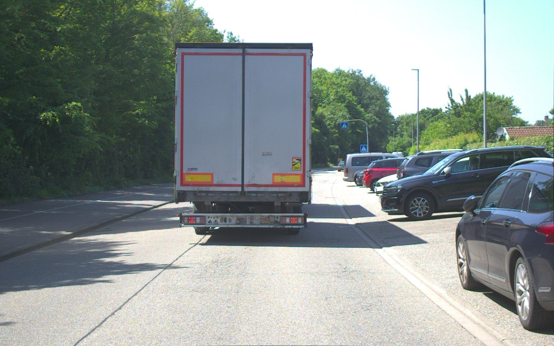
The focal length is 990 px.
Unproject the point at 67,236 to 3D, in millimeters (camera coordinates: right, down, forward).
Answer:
(-4473, 1440, 21315)

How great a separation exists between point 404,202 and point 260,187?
7.43 meters

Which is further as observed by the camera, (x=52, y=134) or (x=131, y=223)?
(x=52, y=134)

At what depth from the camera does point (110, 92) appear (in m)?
49.5

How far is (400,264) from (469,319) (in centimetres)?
545

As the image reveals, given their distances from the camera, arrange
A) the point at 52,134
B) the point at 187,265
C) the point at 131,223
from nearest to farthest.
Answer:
the point at 187,265 → the point at 131,223 → the point at 52,134

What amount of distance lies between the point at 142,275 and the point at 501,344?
6288 mm

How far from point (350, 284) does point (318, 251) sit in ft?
15.4

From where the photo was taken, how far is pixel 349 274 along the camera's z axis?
44.8 ft

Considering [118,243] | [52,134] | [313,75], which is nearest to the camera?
[313,75]

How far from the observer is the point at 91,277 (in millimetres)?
13486

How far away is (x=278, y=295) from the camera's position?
37.4 feet

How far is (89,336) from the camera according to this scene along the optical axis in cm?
874

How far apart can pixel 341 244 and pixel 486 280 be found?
26.7ft

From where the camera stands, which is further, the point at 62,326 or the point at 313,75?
the point at 313,75

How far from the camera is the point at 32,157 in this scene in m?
38.5

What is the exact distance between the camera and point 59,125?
129 feet

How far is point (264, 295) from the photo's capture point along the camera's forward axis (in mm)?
11436

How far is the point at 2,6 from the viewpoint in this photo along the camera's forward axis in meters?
25.6

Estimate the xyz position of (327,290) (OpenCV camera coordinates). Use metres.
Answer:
(0.62, 1.44, 11.81)

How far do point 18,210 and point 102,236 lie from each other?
24.8 ft

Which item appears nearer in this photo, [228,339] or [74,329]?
[228,339]

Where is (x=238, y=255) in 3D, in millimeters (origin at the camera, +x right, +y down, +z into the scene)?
(-607, 1413, 16268)
